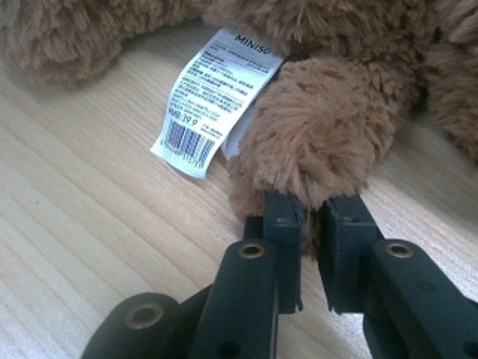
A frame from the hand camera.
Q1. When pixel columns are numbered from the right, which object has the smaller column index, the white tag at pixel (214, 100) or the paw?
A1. the paw

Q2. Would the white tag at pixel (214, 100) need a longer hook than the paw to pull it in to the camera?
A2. yes

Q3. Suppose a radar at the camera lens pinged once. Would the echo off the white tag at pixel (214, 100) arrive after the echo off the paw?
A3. yes

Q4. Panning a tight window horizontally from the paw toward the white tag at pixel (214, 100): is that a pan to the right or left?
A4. left

